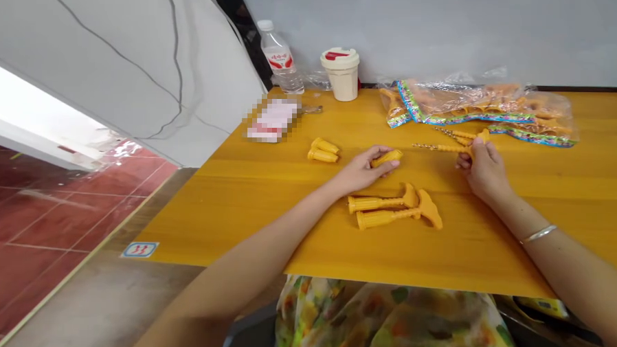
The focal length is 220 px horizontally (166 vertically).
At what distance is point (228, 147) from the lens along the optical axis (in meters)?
0.52

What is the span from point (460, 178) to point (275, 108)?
465 millimetres

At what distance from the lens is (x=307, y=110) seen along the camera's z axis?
565mm

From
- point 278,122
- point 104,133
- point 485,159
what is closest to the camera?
point 485,159

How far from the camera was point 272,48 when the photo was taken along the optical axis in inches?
19.35

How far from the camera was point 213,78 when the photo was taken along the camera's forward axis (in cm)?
71.3

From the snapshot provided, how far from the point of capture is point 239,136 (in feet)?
1.76

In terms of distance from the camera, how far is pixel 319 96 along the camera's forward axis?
592 millimetres

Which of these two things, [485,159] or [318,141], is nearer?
[485,159]

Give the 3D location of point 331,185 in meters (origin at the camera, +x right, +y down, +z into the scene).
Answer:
(0.035, 0.022, 0.322)

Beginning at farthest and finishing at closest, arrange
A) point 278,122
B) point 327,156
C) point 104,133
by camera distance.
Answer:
point 104,133 → point 278,122 → point 327,156

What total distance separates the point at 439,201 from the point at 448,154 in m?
0.14

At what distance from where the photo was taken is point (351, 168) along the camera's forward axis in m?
0.33

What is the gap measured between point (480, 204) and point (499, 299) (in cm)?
67.1

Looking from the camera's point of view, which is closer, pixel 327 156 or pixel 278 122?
pixel 327 156

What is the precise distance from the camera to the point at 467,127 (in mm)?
394

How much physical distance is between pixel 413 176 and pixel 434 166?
0.178 feet

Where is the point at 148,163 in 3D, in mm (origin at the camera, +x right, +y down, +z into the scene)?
(-1134, -129, 1995)

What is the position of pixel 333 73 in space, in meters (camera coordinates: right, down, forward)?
(0.055, -0.302, 0.469)

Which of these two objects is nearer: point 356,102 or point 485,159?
point 485,159

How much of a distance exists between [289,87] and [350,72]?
19.3cm

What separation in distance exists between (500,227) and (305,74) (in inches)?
25.39

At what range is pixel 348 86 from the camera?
1.648 ft
